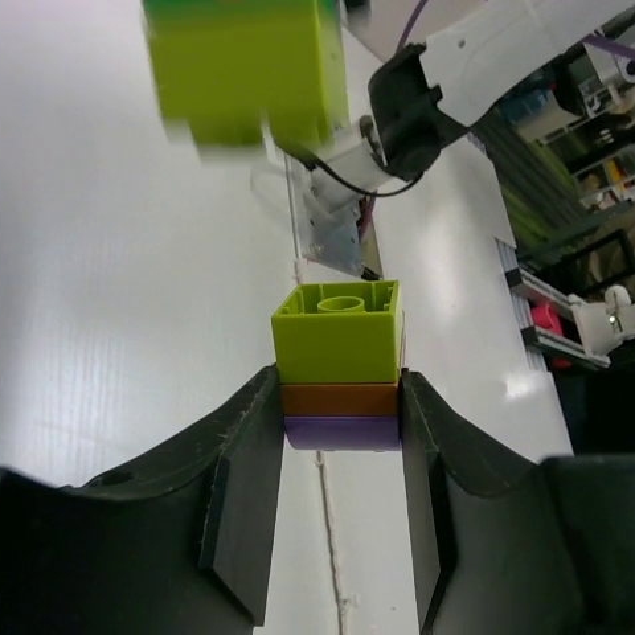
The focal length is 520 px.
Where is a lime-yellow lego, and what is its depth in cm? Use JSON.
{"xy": [236, 62], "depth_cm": 9.2}
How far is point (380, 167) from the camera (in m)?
0.477
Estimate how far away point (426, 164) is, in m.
0.465
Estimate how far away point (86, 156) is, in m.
0.336
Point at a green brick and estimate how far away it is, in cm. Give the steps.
Location: (336, 331)
Endpoints: (273, 332), (401, 332)
Size in pixels = 401 - 273 = 128 px
Actual size ≈ 3.4 cm
Depth = focal length × actual size / size in pixels = 520 × 3.4 / 128 = 13.8 cm
